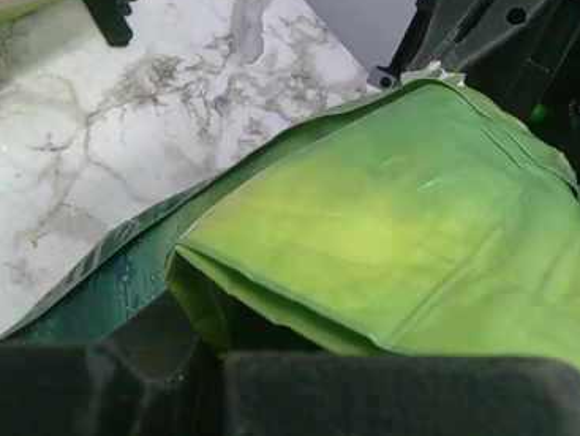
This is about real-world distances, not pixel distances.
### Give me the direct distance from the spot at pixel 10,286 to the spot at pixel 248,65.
about 13.2 in

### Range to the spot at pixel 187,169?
about 17.5 in

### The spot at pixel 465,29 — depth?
about 10.4 in

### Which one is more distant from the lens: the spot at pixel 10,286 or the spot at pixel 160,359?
the spot at pixel 10,286

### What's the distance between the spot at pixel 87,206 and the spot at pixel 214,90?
about 7.4 in

